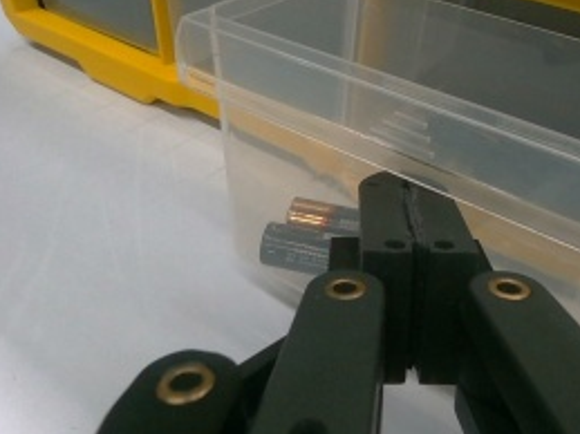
Q: distance between pixel column 193, row 329 and pixel column 68, row 325?
a. 42 millimetres
b. 75 millimetres
c. 23 millimetres
a. 42 millimetres
How far is pixel column 455, row 204 located from pixel column 325, row 202?
a. 24 millimetres
b. 16 millimetres
c. 36 millimetres
c. 36 millimetres
Kindly provide the distance between pixel column 493, row 231 and pixel column 34, row 218.
a. 334 millimetres
b. 65 millimetres
c. 112 millimetres
d. 193 millimetres
d. 193 millimetres
Guess how far pixel column 325, row 202 is from the lens.
a. 185 millimetres
b. 71 millimetres
c. 115 millimetres
c. 115 millimetres
Can you tell how far pixel column 68, row 325 is from the camera?
a. 565 millimetres
b. 318 millimetres
c. 101 millimetres
d. 179 millimetres
d. 179 millimetres
Which sits closer to the camera, pixel column 455, row 204 or pixel column 193, row 329, in this frame?
a. pixel column 455, row 204
b. pixel column 193, row 329
a. pixel column 455, row 204
depth from camera for pixel column 211, row 294
a. 189 millimetres
b. 114 millimetres
a. 189 millimetres
Does pixel column 493, row 231 lie farther from the camera than pixel column 34, row 218?
a. Yes
b. No
b. No
